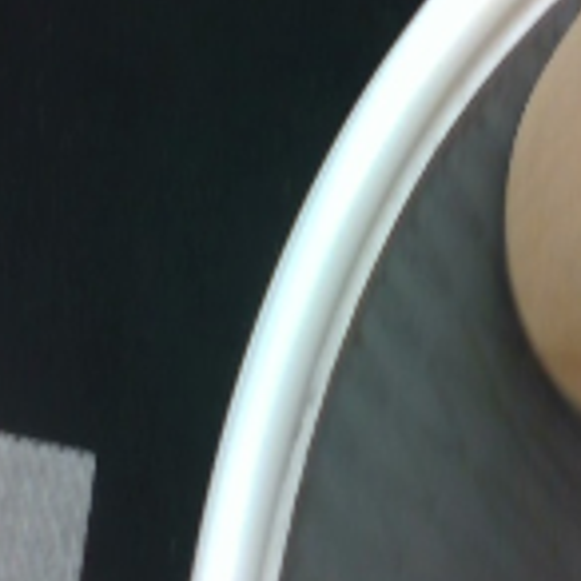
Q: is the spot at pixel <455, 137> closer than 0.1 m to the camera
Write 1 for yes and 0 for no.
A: 0
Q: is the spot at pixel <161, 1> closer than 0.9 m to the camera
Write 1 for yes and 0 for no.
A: 1
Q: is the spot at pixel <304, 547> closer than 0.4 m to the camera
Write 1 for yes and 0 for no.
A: 1
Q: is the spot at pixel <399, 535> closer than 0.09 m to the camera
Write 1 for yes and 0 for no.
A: 0
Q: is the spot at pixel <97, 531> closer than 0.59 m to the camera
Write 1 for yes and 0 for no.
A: 1
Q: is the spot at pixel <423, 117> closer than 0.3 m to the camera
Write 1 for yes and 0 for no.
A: 1
